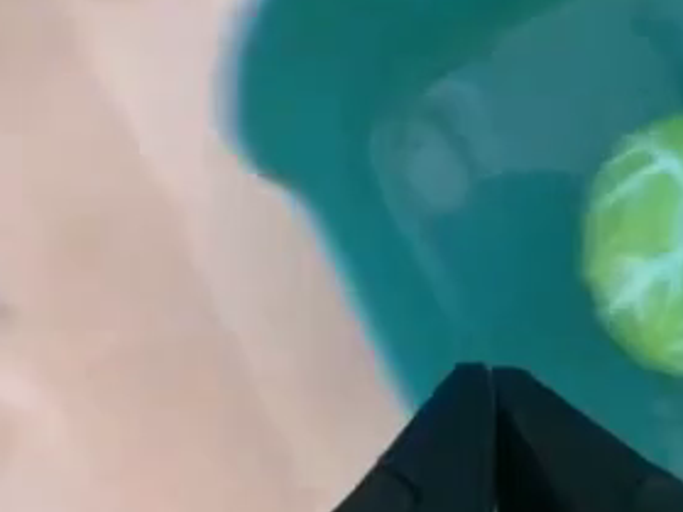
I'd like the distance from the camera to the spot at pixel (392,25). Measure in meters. 0.162 m
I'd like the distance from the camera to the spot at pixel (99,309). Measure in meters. 0.196 m
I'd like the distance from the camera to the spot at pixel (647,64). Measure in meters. 0.162 m
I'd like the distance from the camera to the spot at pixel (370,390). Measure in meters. 0.181 m
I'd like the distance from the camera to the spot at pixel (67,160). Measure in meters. 0.197 m
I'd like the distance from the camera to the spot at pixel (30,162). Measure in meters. 0.199 m
